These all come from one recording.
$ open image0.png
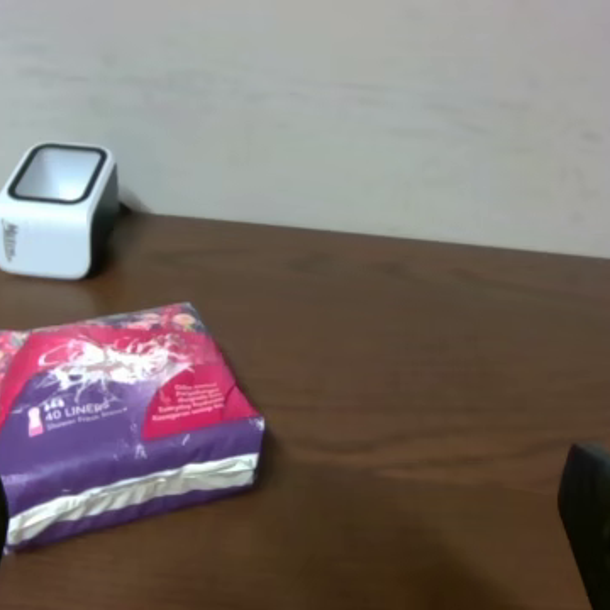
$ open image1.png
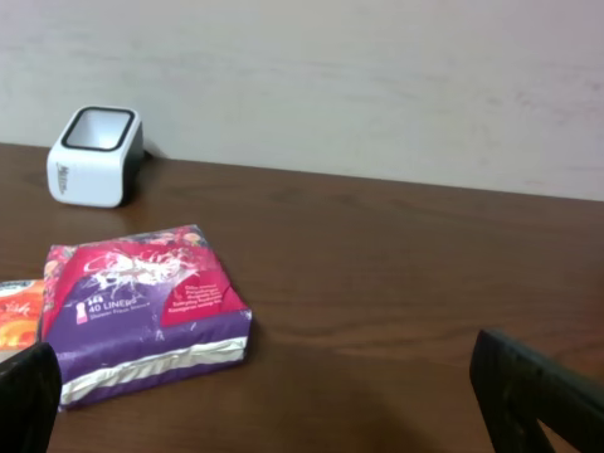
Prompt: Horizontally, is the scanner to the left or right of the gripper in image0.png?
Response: Left.

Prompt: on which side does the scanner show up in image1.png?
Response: Left.

